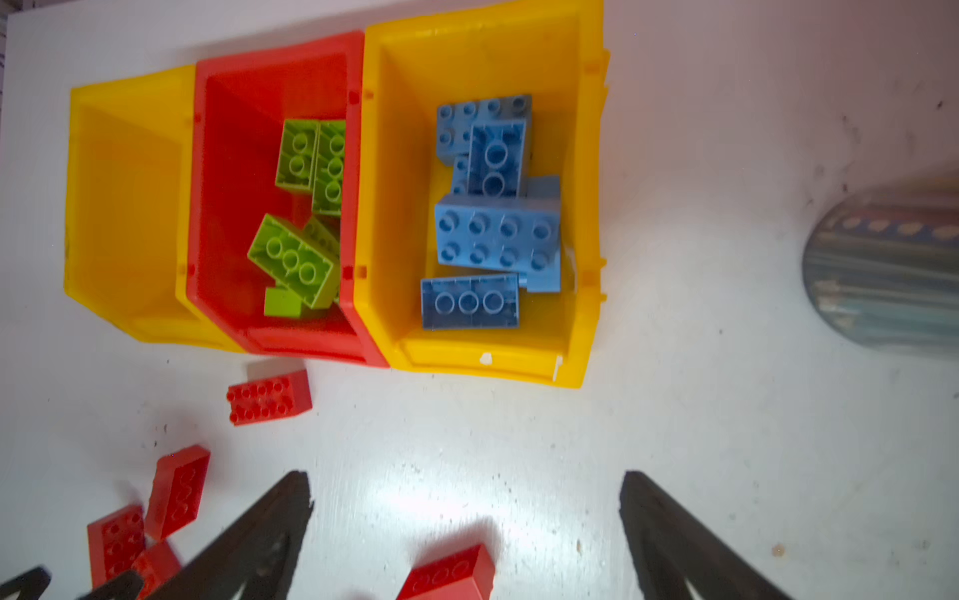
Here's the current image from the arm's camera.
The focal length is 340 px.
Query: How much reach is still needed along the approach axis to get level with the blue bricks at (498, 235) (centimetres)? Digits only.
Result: 10.8
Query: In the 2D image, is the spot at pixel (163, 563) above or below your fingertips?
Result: below
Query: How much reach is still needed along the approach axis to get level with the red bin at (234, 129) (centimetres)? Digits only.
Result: 19.5
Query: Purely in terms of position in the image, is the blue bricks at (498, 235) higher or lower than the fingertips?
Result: higher
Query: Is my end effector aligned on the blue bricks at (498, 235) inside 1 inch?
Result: nope
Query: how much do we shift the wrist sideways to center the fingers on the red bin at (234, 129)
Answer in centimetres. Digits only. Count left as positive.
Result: 15.1
